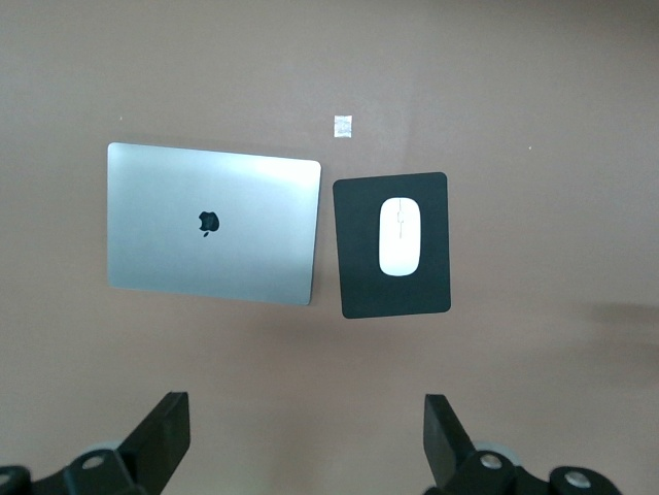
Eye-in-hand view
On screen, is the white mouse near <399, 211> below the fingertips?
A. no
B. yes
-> A
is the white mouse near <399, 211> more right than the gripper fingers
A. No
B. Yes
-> B
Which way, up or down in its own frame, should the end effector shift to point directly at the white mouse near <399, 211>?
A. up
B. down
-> A
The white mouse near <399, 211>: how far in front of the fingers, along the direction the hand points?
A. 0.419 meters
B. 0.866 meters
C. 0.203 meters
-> A
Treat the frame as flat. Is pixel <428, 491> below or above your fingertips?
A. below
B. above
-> A
